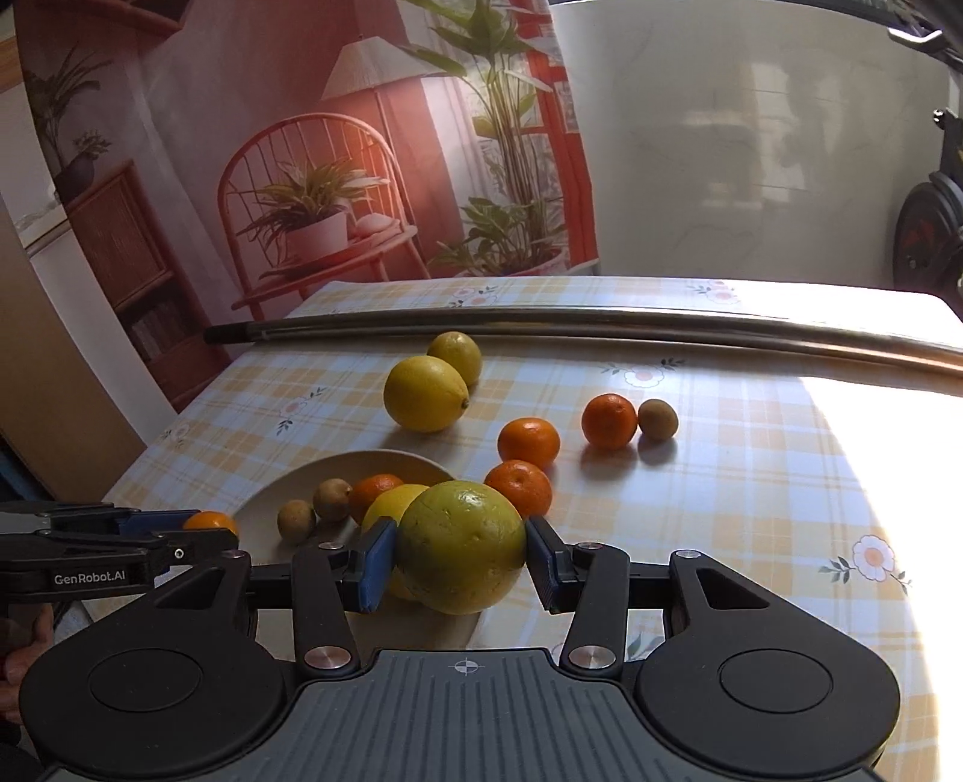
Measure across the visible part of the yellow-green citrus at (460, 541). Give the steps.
Real span: about 4.1 cm
Opposite edges: (460, 481), (460, 614)
Span in pixels = 614 - 481 = 133 px
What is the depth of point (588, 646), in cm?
6.1
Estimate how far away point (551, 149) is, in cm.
97.3
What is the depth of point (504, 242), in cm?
107.7
